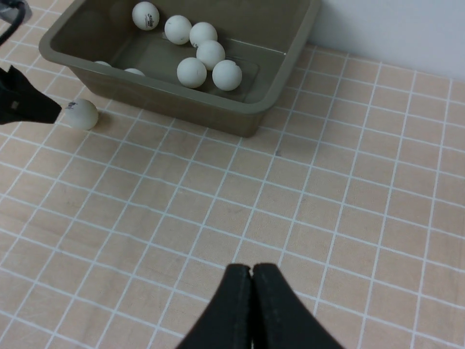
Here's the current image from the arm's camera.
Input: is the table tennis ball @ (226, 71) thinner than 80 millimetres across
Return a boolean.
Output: true
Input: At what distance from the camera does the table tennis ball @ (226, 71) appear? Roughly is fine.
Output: 576 millimetres
